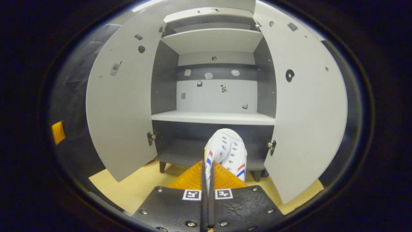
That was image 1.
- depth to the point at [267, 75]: 37 centimeters
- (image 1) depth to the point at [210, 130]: 65 centimeters
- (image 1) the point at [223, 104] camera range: 63 centimeters
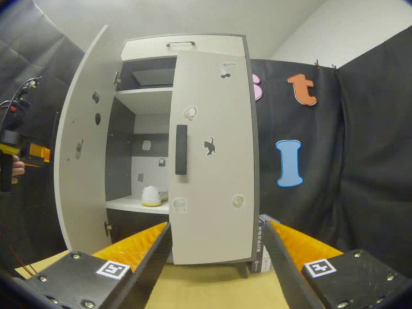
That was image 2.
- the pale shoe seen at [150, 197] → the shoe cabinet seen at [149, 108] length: 47 centimeters
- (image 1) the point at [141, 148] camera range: 32 centimeters
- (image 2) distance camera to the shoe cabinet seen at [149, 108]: 80 centimeters
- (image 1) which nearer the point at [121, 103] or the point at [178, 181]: the point at [178, 181]
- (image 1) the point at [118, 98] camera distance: 21 centimeters
